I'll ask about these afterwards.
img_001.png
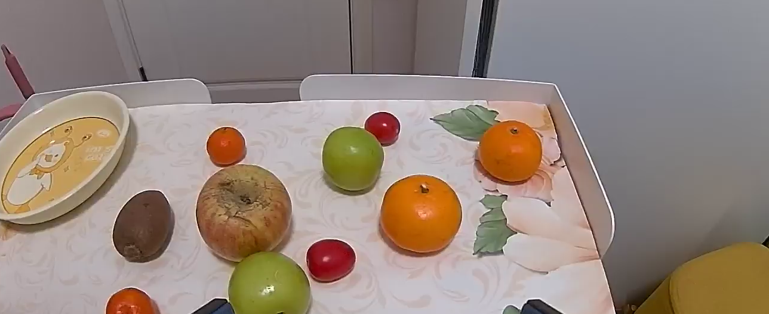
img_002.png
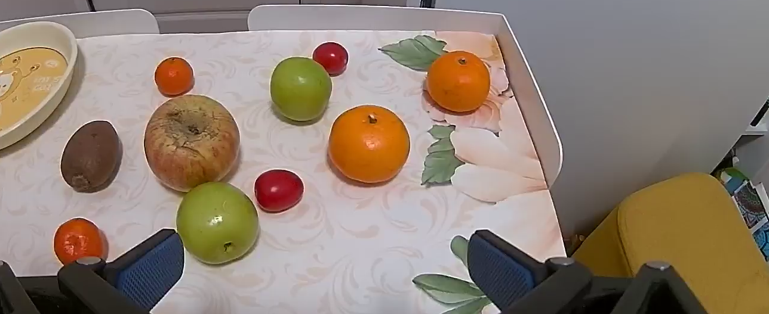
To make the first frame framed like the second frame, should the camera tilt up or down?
down
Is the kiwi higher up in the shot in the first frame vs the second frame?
no
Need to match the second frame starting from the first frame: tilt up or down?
down
